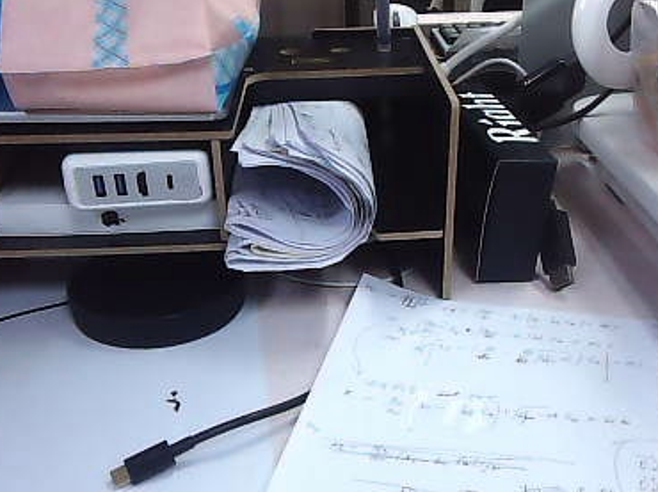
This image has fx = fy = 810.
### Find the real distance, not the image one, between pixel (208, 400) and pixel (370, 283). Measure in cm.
14.0 cm.

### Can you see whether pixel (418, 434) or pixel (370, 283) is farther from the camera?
Pixel (370, 283).

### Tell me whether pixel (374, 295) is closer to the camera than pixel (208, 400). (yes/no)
No.

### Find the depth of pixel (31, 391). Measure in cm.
40.6 cm.

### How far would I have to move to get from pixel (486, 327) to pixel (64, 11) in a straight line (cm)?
27.0 cm.

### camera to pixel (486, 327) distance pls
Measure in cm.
44.6 cm.

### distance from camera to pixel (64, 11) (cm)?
39.5 cm.

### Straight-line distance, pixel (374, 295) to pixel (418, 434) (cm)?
12.8 cm.

